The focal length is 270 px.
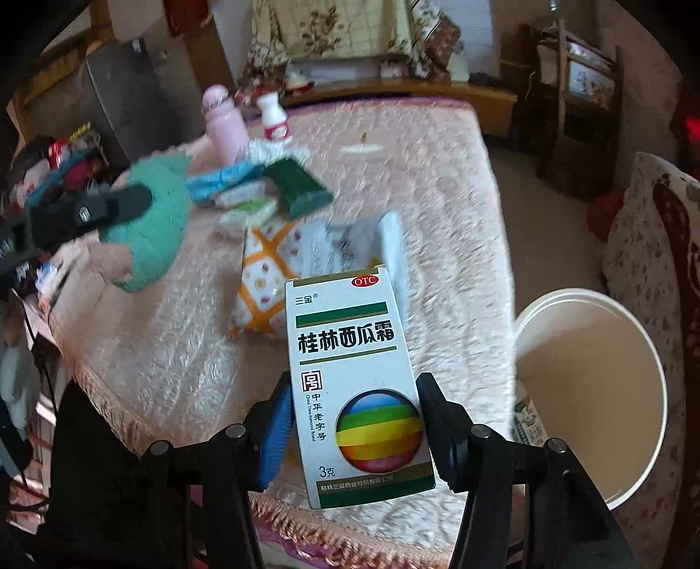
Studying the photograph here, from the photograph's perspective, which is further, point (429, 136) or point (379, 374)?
point (429, 136)

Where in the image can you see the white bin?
(591, 396)

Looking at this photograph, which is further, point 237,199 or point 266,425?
point 237,199

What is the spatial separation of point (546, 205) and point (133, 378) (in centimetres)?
136.4

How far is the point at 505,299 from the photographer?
17.1cm

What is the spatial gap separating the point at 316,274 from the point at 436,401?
0.112 meters

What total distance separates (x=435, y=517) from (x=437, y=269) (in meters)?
0.165

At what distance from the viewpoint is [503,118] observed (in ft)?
3.085

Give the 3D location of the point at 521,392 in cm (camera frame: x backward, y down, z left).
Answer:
(-39.5, 14.5, -29.9)

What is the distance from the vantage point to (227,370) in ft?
0.563

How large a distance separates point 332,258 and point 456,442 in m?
0.132

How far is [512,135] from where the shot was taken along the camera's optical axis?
3.724ft

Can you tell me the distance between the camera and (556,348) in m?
0.326

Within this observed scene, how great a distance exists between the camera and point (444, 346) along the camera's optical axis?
15.8 centimetres

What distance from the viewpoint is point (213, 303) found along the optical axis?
213 millimetres

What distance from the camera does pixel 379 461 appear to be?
0.291 feet

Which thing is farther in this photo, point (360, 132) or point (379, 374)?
point (360, 132)

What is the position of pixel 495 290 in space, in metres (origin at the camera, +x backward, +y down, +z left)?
(-0.175, -0.015, -0.103)

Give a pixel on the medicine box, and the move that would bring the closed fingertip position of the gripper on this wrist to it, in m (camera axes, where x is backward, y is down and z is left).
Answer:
[354, 381], offset (0.026, -0.009, 0.001)
